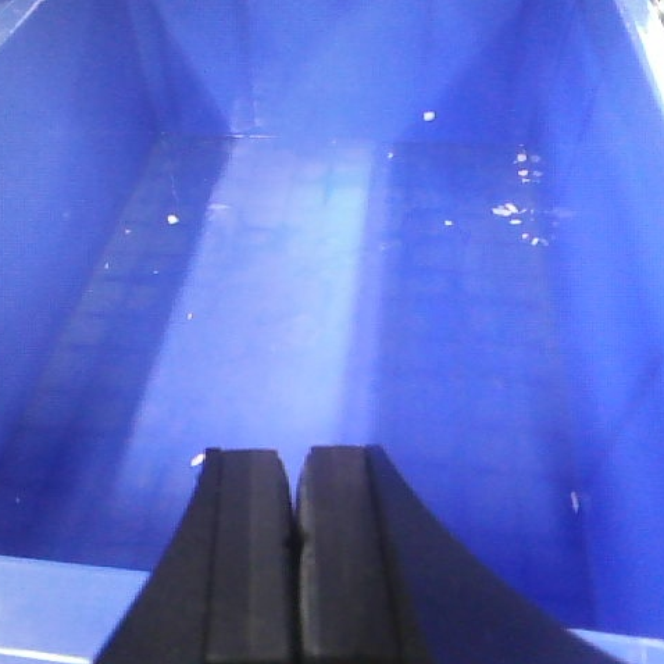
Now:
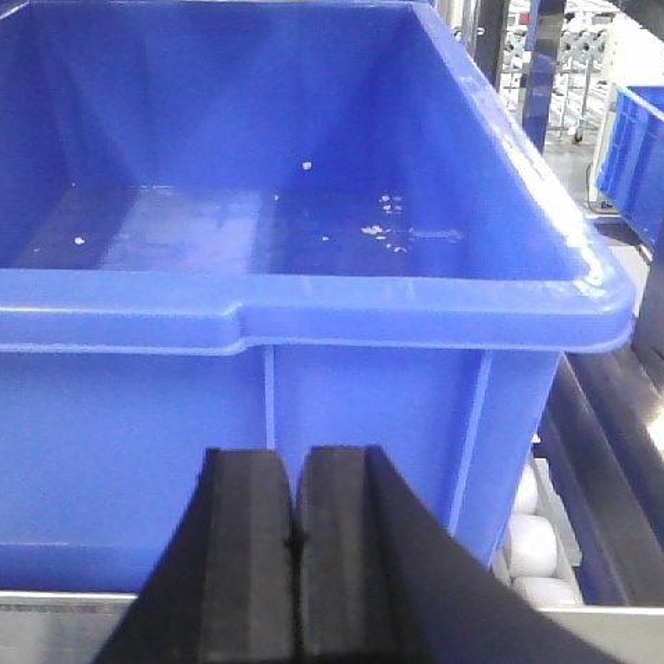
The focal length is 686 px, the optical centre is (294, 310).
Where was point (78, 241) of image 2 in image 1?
[171, 219]
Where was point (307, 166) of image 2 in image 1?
[429, 116]
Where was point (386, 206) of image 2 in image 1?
[523, 171]
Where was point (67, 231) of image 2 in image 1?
[159, 204]
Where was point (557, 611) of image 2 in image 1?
out of view
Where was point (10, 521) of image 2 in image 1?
out of view
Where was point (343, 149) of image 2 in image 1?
[475, 99]
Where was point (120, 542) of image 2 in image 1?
out of view
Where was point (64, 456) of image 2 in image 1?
out of view
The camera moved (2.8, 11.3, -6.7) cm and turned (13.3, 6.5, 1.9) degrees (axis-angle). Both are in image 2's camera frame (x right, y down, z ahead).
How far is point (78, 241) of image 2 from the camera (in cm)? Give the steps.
Same point in image 1: (171, 219)
Lens distortion: small
Without the rotation = (171, 219) rotated by (-13.3, -6.5, -1.9) degrees = (88, 384)
Disparity in y = 384 - 241 = 143 px
Pixels from centre = 384 - 310 = 74 px
Depth = (focal length · move down - pixels from centre · move ahead) / disparity = (686 · 11.3 - 74 · (-6.7)) / 143 = (7751.8 - (-495.8)) / 143 = 8247.6 / 143 = 57.7 cm
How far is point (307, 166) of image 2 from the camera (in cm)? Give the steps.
Same point in image 1: (429, 116)
Lens distortion: small
Without the rotation = (429, 116) rotated by (-13.3, -6.5, -1.9) degrees = (342, 279)
Disparity in y = 279 - 166 = 113 px
Pixels from centre = 279 - 310 = -31 px
Depth = (focal length · move down - pixels from centre · move ahead) / disparity = (686 · 11.3 - (-31) · (-6.7)) / 113 = (7751.8 - 207.7) / 113 = 7544.1 / 113 = 66.8 cm
